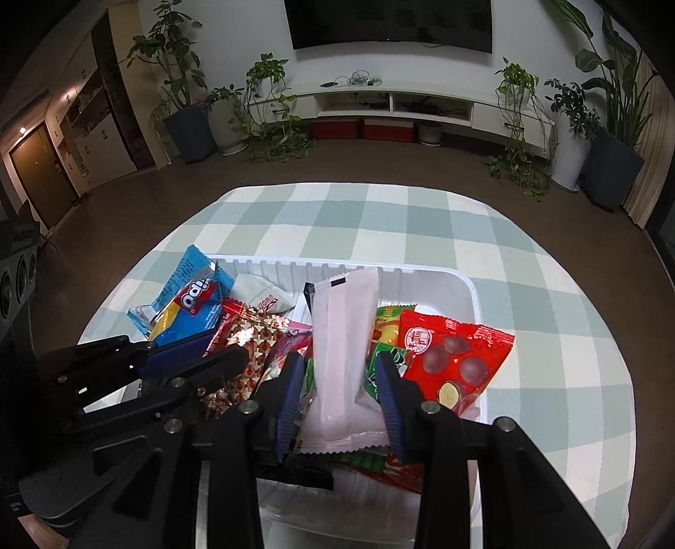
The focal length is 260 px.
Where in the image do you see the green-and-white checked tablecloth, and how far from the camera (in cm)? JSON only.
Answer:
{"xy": [380, 215], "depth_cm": 30.5}

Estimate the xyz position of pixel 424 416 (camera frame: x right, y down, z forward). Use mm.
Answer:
(27, 39, 72)

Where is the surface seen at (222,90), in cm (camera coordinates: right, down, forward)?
(-88.0, -156.1, 138.7)

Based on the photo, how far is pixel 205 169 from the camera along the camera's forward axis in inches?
69.22

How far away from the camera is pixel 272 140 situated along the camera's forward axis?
164.5 cm

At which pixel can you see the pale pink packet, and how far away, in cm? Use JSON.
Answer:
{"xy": [344, 338], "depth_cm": 13.9}

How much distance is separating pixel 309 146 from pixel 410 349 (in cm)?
183.5

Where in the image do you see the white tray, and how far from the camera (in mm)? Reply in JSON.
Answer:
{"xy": [426, 275], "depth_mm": 211}

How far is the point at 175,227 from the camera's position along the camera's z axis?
131.4 cm

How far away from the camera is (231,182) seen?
1493 millimetres

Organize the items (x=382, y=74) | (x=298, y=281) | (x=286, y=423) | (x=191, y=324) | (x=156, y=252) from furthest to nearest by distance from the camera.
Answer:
(x=382, y=74) > (x=156, y=252) > (x=298, y=281) > (x=191, y=324) > (x=286, y=423)

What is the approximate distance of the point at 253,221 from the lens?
328mm

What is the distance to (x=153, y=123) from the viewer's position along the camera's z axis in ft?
5.770

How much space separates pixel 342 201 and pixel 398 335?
22.7 centimetres

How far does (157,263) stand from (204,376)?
28.3 cm

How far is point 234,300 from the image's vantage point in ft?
0.637

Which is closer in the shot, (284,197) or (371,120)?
(284,197)

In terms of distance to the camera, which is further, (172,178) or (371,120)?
(172,178)

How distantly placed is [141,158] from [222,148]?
1.481 metres

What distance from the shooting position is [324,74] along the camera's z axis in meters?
1.380
